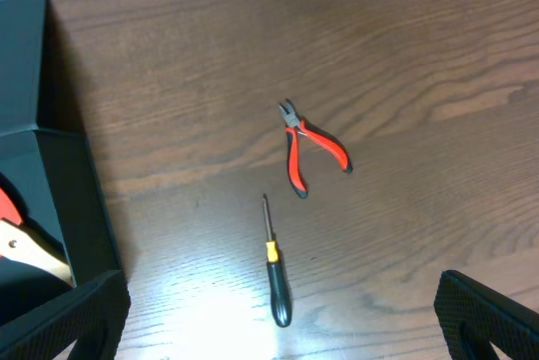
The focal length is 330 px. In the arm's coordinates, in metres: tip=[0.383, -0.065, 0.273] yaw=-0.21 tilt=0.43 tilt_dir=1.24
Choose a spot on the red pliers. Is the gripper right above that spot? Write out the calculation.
Red pliers: at (298, 126)
Where the gripper would land: (267, 208)
Error right in the image ≈ 0.034 m
Error up in the image ≈ 0.093 m
Image right, in the arm's axes = (cos(yaw), sin(yaw)) = (cos(-0.21), sin(-0.21)) = (0.978, -0.208)
Image up, in the arm's axes = (-sin(yaw), cos(yaw)) = (0.208, 0.978)
Move = error right × image right + error up × image up = 0.034 × (0.978, -0.208) + 0.093 × (0.208, 0.978) = (0.053, 0.084) m
Goal = tip + move = (0.383, -0.065) + (0.053, 0.084) = (0.436, 0.019) m
Distance to move = √(0.053² + 0.084²) = 0.099 m
Lined up (within 0.02 m)? 0.099 ≥ 0.02, so no
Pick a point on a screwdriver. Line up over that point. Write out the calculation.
Screwdriver: at (280, 298)
Where the gripper would land: (267, 208)
Error right in the image ≈ 0.016 m
Error up in the image ≈ -0.102 m
Image right, in the arm's axes = (cos(yaw), sin(yaw)) = (cos(-0.21), sin(-0.21)) = (0.978, -0.208)
Image up, in the arm's axes = (-sin(yaw), cos(yaw)) = (0.208, 0.978)
Move = error right × image right + error up × image up = 0.016 × (0.978, -0.208) + (-0.102) × (0.208, 0.978) = (-0.006, -0.103) m
Goal = tip + move = (0.383, -0.065) + (-0.006, -0.103) = (0.377, -0.168) m
Distance to move = √((-0.006)² + (-0.103)²) = 0.103 m
Already lined up (within 0.02 m)? 0.103 ≥ 0.02, so no
